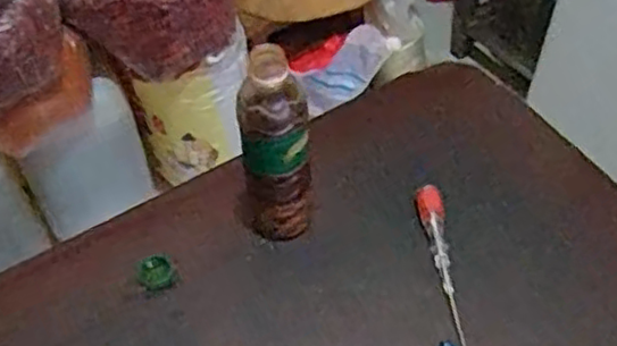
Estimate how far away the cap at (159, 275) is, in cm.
69.2
